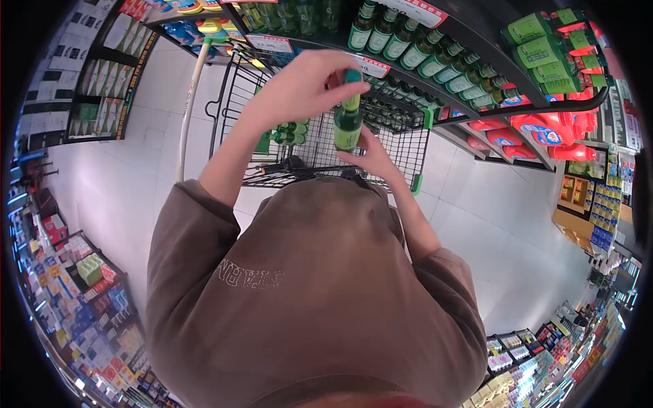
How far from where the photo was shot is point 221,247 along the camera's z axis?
9.77 inches

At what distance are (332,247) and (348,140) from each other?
0.641 ft

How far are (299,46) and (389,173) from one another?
51.0 centimetres

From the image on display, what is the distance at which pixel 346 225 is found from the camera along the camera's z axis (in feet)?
1.187

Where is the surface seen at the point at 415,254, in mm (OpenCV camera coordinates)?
(181, 111, 401)

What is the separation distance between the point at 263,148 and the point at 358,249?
68.5 centimetres

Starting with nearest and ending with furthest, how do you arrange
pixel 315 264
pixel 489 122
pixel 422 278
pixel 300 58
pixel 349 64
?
pixel 300 58 → pixel 349 64 → pixel 315 264 → pixel 422 278 → pixel 489 122

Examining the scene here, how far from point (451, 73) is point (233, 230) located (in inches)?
24.07

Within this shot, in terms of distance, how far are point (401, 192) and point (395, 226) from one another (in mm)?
78

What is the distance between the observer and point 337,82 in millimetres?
244

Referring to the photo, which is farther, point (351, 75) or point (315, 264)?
point (315, 264)

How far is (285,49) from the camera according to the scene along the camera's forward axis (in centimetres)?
50.6

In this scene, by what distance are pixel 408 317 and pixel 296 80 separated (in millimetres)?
298

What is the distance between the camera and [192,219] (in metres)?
0.227

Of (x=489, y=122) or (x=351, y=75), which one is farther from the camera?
(x=489, y=122)

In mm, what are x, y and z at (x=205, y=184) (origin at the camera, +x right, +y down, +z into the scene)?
(-180, -25, 269)

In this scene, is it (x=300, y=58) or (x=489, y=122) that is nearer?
(x=300, y=58)

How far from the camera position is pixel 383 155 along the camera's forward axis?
41.7 centimetres

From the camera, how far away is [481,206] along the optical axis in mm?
1383

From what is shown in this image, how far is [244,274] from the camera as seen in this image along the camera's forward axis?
22.3 centimetres

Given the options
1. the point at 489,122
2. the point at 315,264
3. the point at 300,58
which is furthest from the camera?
the point at 489,122

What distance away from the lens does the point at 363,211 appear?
1.377 ft

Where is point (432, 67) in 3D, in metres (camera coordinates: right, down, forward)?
(0.265, -0.344, 0.406)
